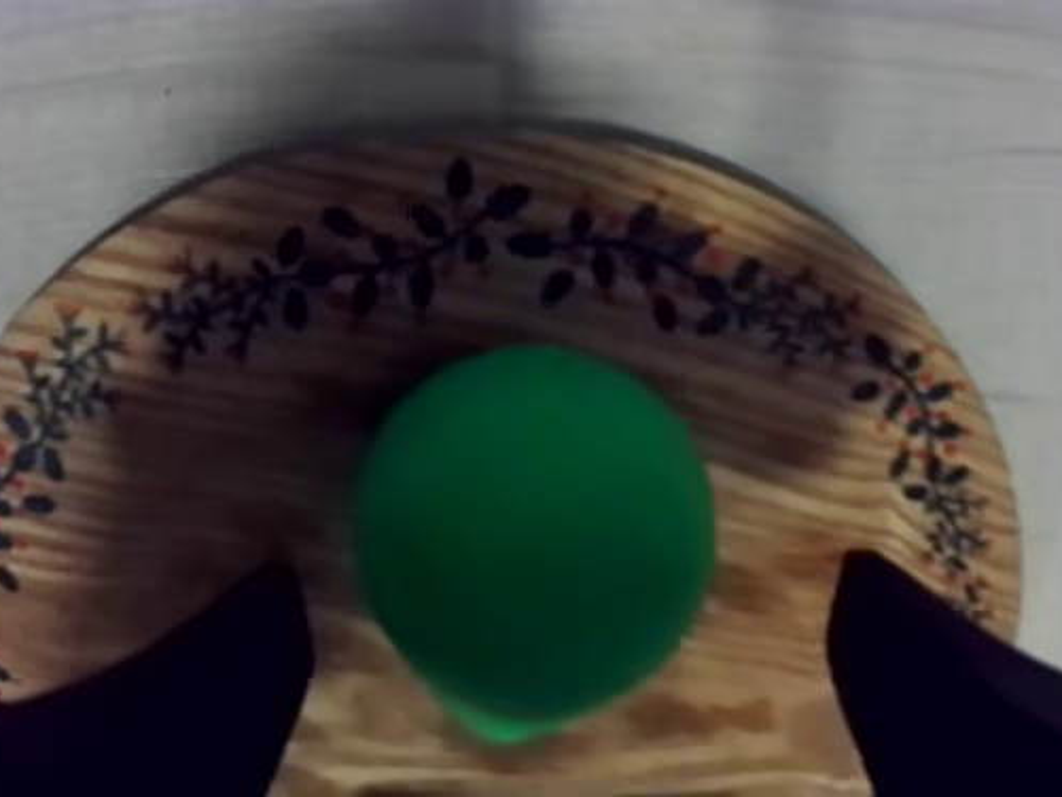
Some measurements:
Question: open gripper how much for the pear?
Options: 3.8 cm | 9.8 cm | 2.3 cm | 6.1 cm
Answer: 6.1 cm

Question: So how far away from us is the board in this picture?
Options: 22.6 cm | 14.4 cm
Answer: 14.4 cm

